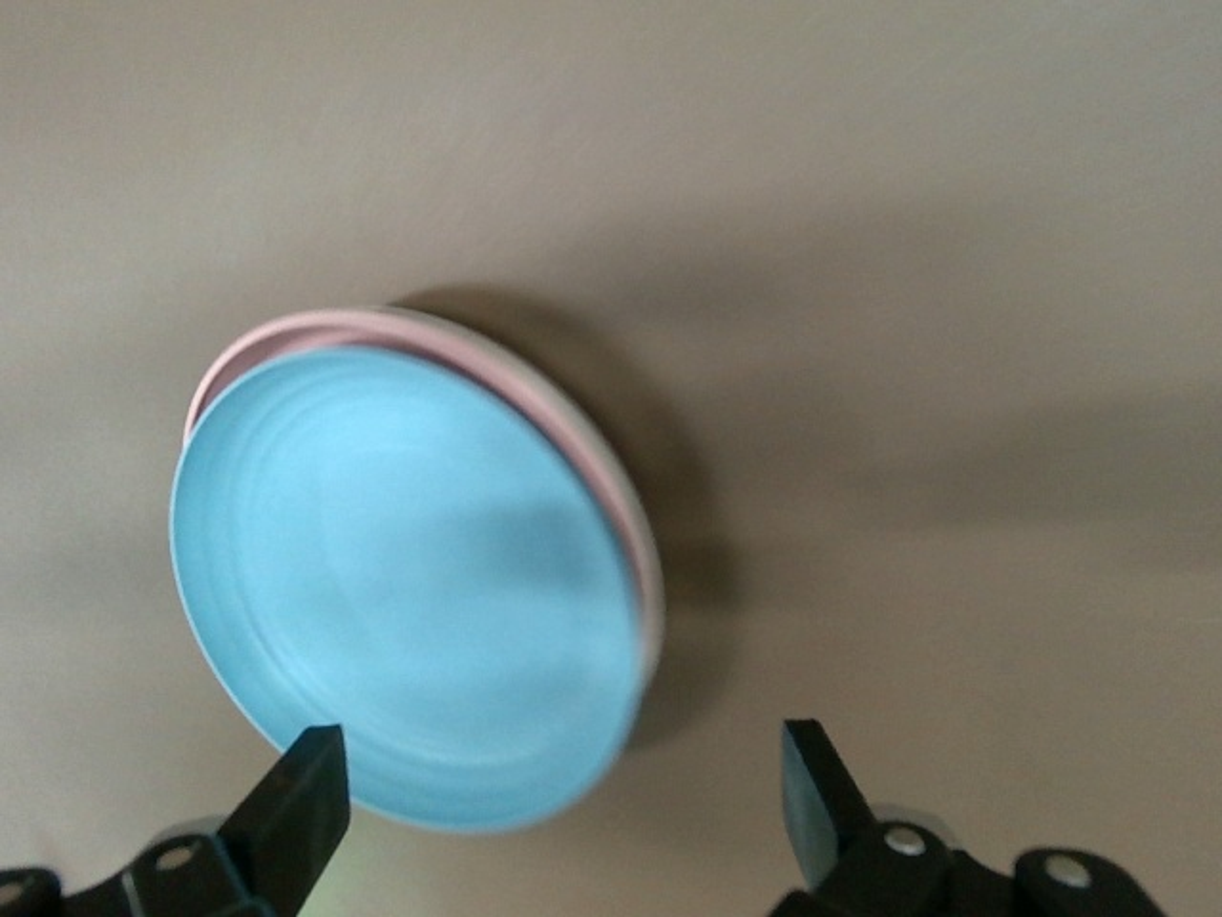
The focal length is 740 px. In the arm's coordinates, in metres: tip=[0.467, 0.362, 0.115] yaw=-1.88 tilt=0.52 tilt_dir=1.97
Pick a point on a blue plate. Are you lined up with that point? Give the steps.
Blue plate: at (403, 595)
Spot straight below the gripper: (709, 506)
Gap right in the image ≈ -0.111 m
Gap up in the image ≈ -0.047 m
Image right, in the arm's axes = (cos(yaw), sin(yaw)) = (cos(-1.88), sin(-1.88)) = (-0.304, -0.953)
Image up, in the arm's axes = (-sin(yaw), cos(yaw)) = (0.953, -0.304)
Move = gap right × image right + gap up × image up = -0.111 × (-0.304, -0.953) + (-0.047) × (0.953, -0.304) = (-0.011, 0.120) m
New position = tip + move = (0.467, 0.362) + (-0.011, 0.120) = (0.456, 0.482) m
Distance to move = √((-0.011)² + 0.120²) = 0.121 m
Lined up (within 0.02 m)? 0.121 ≥ 0.02, so no
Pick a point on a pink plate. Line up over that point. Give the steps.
Pink plate: at (270, 344)
Spot straight below the gripper: (709, 506)
Gap right in the image ≈ -0.147 m
Gap up in the image ≈ 0.053 m
Image right, in the arm's axes = (cos(yaw), sin(yaw)) = (cos(-1.88), sin(-1.88)) = (-0.304, -0.953)
Image up, in the arm's axes = (-sin(yaw), cos(yaw)) = (0.953, -0.304)
Move = gap right × image right + gap up × image up = -0.147 × (-0.304, -0.953) + 0.053 × (0.953, -0.304) = (0.095, 0.124) m
New position = tip + move = (0.467, 0.362) + (0.095, 0.124) = (0.562, 0.486) m
Distance to move = √(0.095² + 0.124²) = 0.156 m
Already lined up (within 0.02 m)? 0.156 ≥ 0.02, so no
